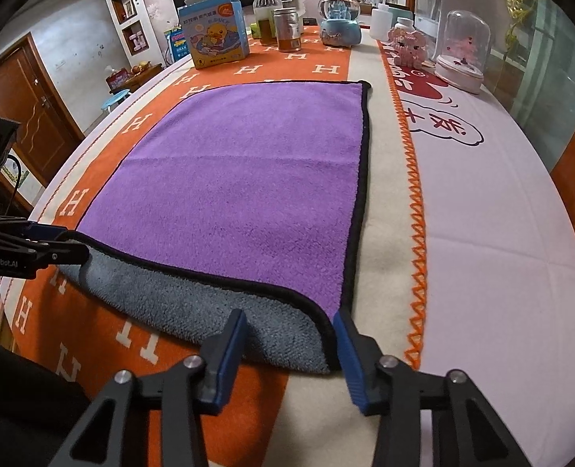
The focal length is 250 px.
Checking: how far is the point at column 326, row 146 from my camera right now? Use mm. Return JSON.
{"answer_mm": 211}

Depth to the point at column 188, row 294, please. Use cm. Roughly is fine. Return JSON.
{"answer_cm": 14}

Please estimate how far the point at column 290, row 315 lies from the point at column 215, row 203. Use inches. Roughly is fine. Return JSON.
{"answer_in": 4}

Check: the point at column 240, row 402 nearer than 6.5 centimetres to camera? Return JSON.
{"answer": false}

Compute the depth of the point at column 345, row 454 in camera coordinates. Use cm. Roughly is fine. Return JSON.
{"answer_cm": 9}

